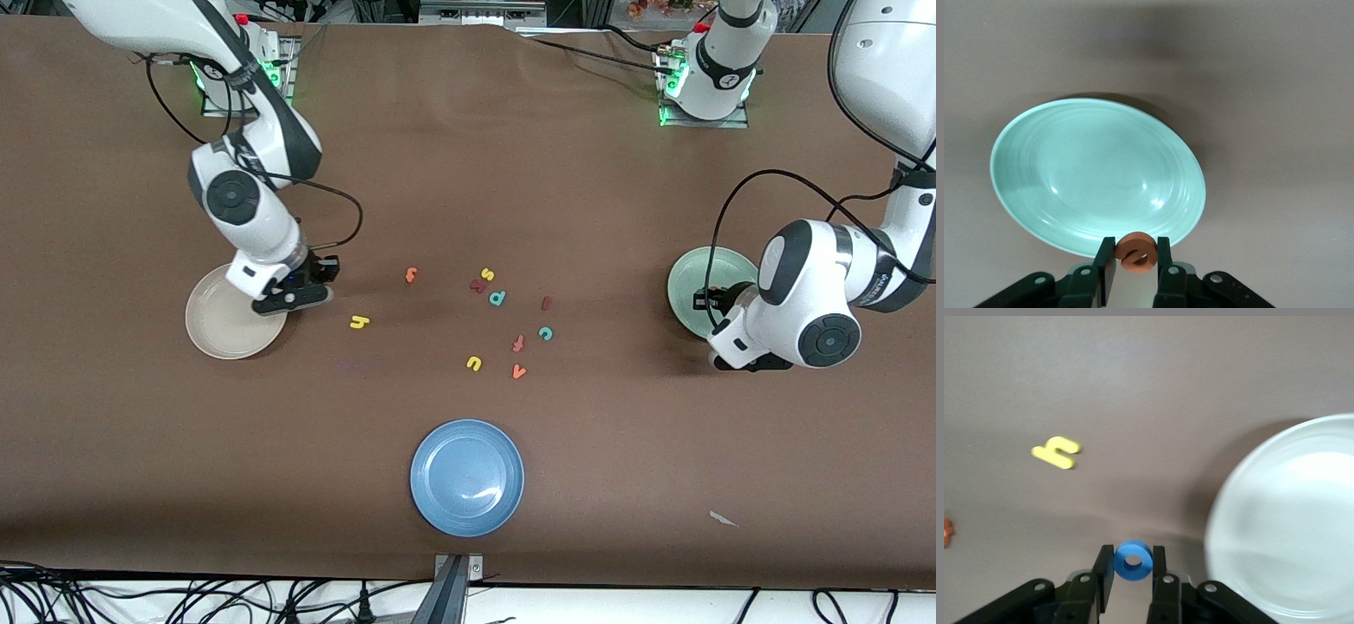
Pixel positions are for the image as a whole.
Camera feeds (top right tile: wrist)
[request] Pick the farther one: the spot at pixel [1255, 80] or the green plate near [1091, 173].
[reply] The green plate near [1091, 173], I'd say.
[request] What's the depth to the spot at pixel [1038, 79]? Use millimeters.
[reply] Estimated at 194 mm.
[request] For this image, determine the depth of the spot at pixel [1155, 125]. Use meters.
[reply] The spot at pixel [1155, 125] sits about 0.195 m away.
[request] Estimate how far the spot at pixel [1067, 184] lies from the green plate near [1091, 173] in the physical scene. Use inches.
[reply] They're about 1.2 in apart.
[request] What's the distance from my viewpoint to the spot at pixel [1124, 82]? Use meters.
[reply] Approximately 0.193 m.
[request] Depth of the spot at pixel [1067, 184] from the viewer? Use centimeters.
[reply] Roughly 25.0 cm from the viewpoint.
